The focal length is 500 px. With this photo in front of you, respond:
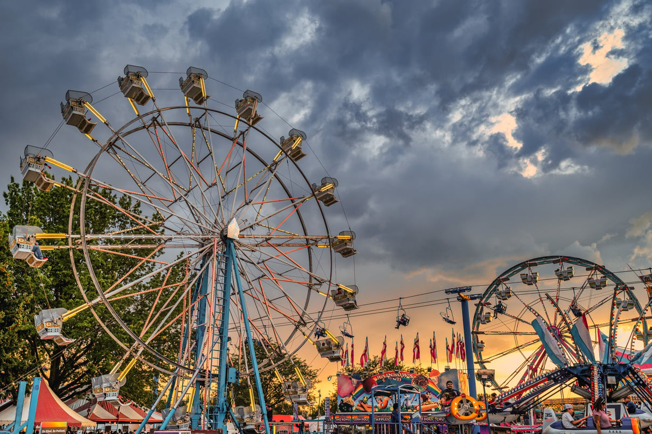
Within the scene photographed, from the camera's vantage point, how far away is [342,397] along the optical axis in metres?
33.5

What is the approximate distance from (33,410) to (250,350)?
24.5ft

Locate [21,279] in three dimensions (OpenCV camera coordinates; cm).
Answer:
(-1500, 308, 2472)

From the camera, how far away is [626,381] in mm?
24531

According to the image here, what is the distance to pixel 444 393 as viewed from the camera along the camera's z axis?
25.6 m

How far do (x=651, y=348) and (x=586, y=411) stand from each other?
8.37 metres

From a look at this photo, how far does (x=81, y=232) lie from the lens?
16.9m

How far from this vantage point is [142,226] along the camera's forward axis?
19203 mm

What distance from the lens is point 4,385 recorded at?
22.8 meters

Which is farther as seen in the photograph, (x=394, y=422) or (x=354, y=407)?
(x=354, y=407)

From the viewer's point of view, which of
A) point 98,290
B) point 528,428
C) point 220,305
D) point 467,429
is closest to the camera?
point 98,290

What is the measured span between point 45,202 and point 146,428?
16.3 m

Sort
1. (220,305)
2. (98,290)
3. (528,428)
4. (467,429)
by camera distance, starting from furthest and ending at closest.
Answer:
(467,429)
(528,428)
(220,305)
(98,290)

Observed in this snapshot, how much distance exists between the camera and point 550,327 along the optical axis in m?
29.2

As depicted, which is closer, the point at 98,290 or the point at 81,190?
the point at 98,290

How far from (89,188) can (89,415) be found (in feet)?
51.9

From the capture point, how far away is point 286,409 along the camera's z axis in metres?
69.9

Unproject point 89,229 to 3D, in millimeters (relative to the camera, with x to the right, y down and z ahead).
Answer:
(-13354, 731, 28328)

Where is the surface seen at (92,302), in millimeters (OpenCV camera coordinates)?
(-8122, 2967, 17469)

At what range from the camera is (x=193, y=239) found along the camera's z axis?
67.6ft

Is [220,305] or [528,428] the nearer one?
[220,305]

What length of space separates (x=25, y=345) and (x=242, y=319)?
10.8 m

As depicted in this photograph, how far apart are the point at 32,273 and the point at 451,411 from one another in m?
20.9
